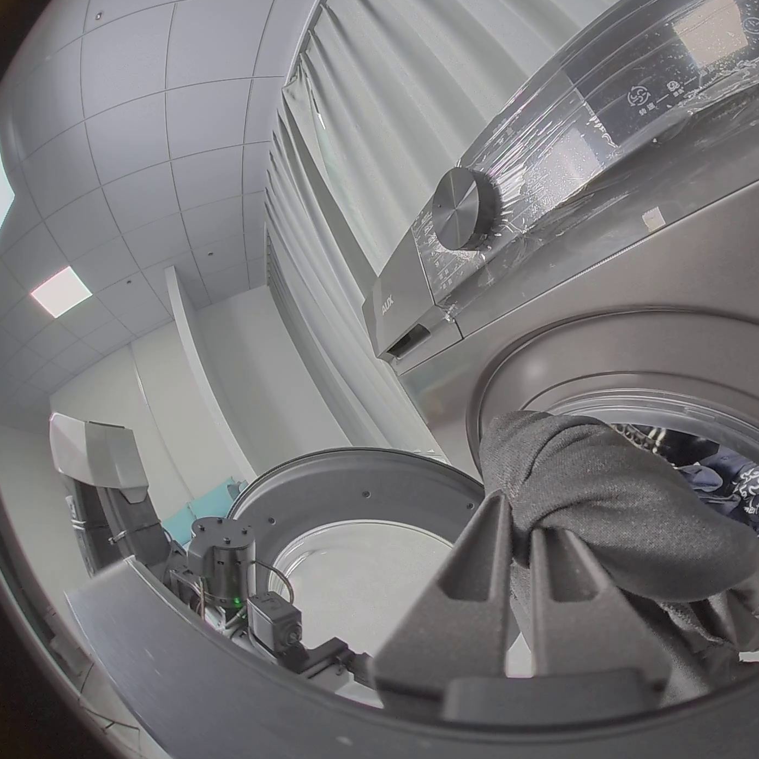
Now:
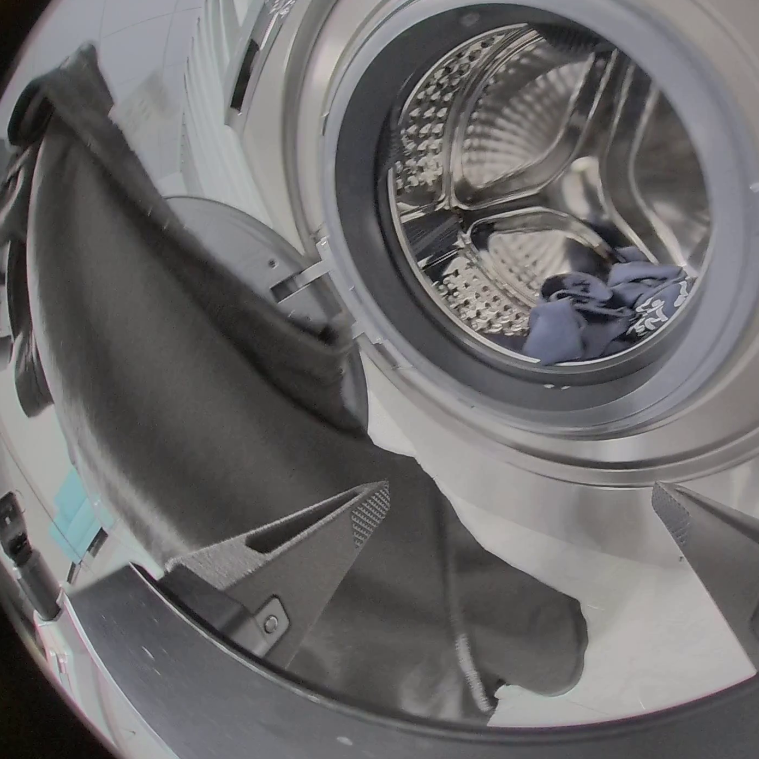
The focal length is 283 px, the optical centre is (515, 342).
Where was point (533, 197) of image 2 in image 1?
hidden
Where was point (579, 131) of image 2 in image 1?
hidden
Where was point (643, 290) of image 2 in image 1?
[745, 463]
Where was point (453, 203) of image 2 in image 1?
hidden
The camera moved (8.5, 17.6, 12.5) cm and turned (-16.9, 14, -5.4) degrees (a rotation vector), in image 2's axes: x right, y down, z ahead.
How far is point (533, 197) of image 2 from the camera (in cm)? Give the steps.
In image 1: hidden, so can't triangulate
Depth ~ 42.0 cm
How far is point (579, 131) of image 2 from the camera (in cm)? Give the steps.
In image 1: hidden, so can't triangulate
Depth ~ 32.6 cm
